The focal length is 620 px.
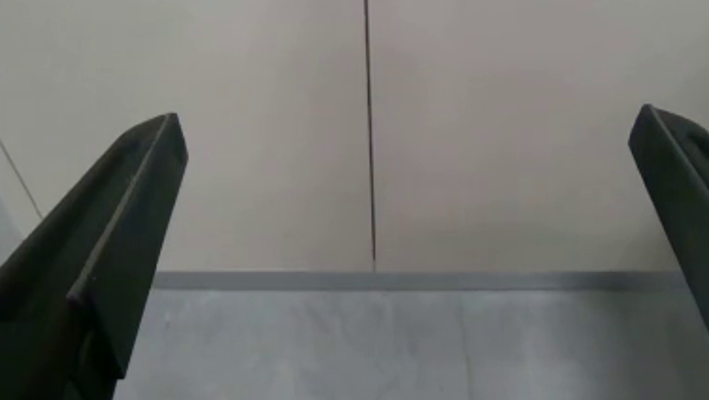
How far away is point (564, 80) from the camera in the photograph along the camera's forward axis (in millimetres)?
547

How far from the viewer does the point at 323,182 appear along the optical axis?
64.9 centimetres

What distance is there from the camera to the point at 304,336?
817 millimetres

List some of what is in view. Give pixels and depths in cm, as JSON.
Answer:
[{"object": "cupboard doors", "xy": [557, 38], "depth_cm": 51.8}, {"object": "floor", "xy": [387, 378], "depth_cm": 77.3}]

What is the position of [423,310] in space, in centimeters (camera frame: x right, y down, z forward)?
(9.1, 15.0, 83.6)

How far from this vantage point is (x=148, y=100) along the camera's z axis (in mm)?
578

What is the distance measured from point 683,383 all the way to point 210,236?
0.60m

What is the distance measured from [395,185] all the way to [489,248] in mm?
152

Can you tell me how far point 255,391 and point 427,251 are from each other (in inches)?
10.81

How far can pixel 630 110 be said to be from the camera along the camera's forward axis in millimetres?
570

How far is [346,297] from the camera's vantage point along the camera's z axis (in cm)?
85.5

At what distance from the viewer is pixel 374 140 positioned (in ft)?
1.99

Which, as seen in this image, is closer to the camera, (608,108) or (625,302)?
(608,108)

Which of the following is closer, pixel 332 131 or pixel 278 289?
pixel 332 131

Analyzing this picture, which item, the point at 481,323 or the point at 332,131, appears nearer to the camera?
the point at 332,131

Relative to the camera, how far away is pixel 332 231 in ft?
2.31

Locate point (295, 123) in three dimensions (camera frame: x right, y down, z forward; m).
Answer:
(-0.060, -0.075, 0.594)

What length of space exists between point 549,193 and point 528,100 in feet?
0.42
